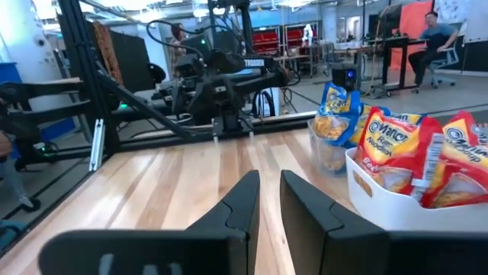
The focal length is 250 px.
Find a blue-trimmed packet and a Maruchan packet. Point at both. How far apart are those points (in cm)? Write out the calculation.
Blue-trimmed packet: at (338, 113), depth ≈ 46.6 cm
Maruchan packet: at (400, 145), depth ≈ 28.9 cm
Difference across the image ≈ 5.6 cm
Depth difference = 46.6 − 28.9 = 17.7 cm
Distance = √(difference across the image² + depth difference²) = √(5.6² + 17.7²) = 18.6 cm
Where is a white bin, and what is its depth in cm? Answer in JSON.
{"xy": [390, 209], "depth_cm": 28.6}
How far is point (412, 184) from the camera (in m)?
0.280
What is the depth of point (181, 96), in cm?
60.1
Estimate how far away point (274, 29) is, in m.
4.519
